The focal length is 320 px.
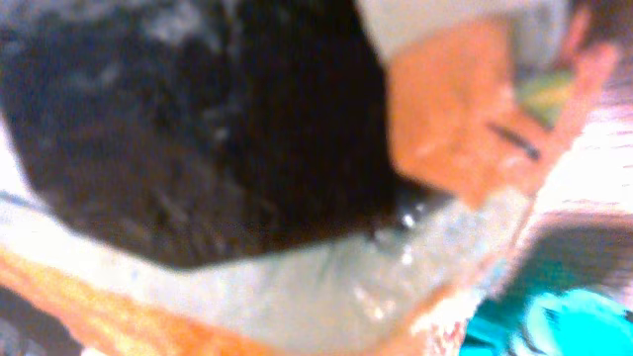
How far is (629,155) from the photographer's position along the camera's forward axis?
0.068m

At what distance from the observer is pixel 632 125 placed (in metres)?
0.065
